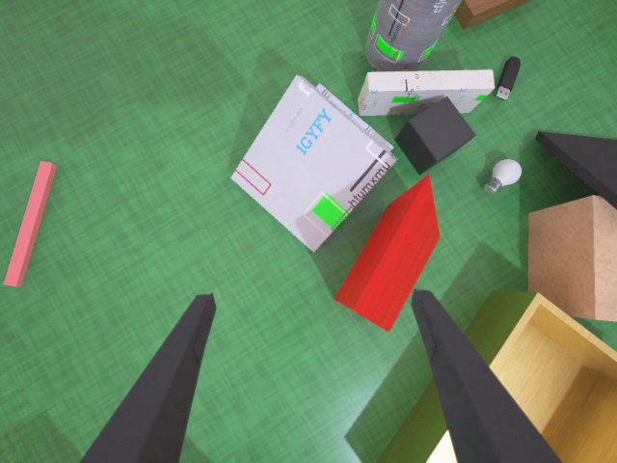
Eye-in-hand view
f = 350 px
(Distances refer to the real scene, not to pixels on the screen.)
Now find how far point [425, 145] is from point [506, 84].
13.8 cm
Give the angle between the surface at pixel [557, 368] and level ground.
0 degrees
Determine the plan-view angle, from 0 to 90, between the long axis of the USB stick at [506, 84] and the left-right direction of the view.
67 degrees
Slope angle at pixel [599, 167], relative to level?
44 degrees
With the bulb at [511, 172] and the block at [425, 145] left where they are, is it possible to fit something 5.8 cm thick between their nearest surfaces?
No
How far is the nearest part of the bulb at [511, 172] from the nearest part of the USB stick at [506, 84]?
7.0 cm
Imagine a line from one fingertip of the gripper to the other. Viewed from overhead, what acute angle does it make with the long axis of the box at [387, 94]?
2 degrees
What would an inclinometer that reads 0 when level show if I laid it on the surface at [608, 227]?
0 degrees
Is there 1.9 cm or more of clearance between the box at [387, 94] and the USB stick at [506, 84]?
Yes
